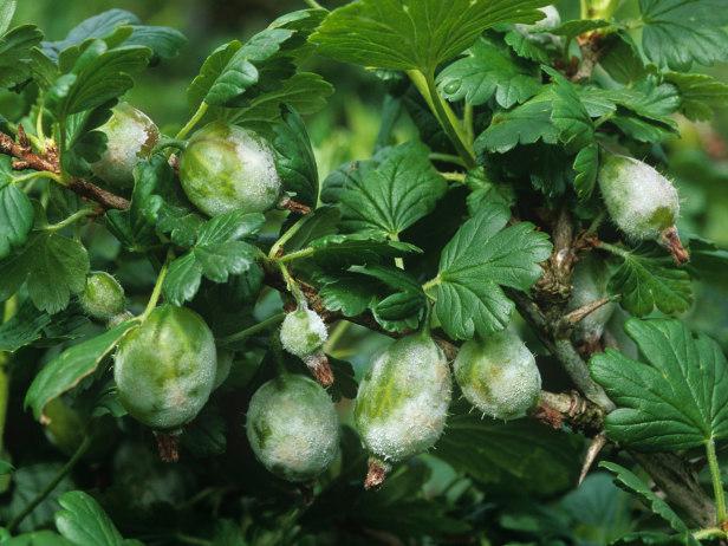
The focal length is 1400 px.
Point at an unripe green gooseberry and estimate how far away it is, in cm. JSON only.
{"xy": [404, 400], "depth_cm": 26.5}
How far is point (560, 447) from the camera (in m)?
0.32
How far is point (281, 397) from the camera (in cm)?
27.8
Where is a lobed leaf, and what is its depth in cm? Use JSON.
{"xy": [486, 272], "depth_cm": 27.1}
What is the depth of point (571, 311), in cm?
29.1
